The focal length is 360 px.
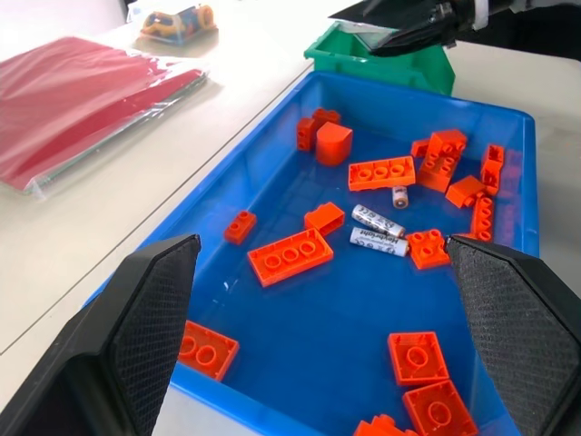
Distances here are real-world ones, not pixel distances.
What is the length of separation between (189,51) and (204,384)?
562 millimetres

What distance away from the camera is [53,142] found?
0.380 m

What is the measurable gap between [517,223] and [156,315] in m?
0.246

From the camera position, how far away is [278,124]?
33.7 centimetres

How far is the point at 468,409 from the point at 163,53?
2.026ft

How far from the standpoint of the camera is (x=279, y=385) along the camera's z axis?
0.720 ft

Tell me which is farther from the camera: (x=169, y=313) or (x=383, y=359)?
(x=383, y=359)

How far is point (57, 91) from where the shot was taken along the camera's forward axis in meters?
0.452

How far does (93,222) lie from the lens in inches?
12.84

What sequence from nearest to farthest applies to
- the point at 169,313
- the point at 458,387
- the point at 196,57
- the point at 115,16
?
the point at 169,313, the point at 458,387, the point at 196,57, the point at 115,16

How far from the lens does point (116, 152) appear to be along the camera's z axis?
15.76 inches

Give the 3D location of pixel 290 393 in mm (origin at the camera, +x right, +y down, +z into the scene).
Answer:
(0, 105, 216)

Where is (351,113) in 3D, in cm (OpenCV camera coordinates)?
(6.9, -12.0, 39.5)

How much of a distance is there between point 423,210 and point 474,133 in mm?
106

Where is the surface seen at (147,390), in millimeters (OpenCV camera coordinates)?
(-27, 32, 67)

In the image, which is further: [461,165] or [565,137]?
[565,137]

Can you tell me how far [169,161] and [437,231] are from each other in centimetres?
27.8

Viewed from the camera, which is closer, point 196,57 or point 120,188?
point 120,188

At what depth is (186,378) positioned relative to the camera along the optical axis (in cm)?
17.7

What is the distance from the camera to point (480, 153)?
354mm

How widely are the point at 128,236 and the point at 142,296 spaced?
0.883 ft

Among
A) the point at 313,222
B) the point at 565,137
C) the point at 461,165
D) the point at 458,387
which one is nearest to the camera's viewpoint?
the point at 458,387

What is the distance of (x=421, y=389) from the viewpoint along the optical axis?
0.663 ft
